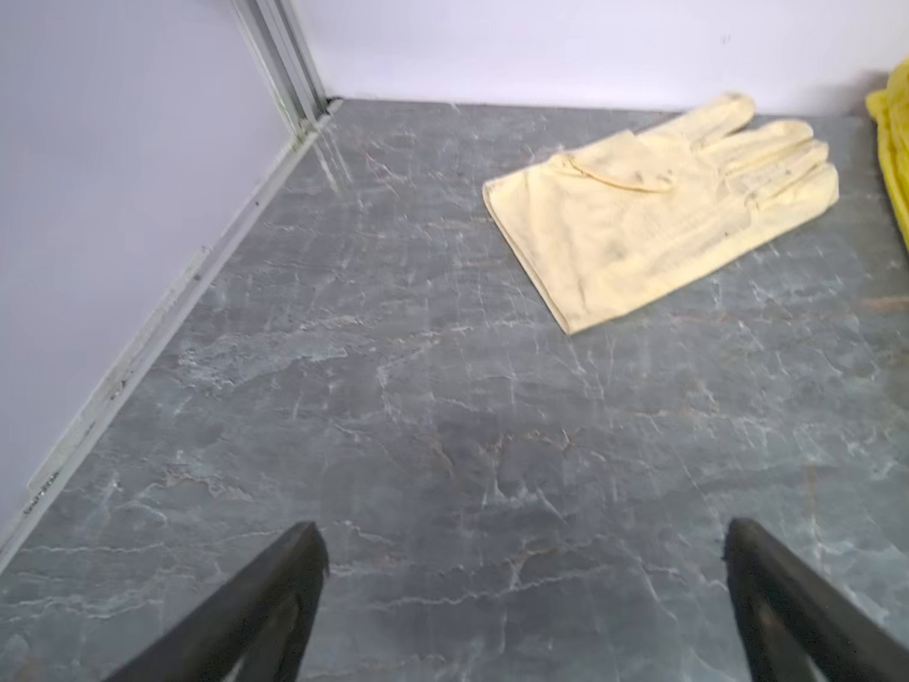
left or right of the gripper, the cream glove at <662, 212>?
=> right
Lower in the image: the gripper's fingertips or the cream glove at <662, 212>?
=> the gripper's fingertips
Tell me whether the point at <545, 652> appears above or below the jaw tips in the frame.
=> below
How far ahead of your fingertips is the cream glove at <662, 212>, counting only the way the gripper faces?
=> 21.2 centimeters
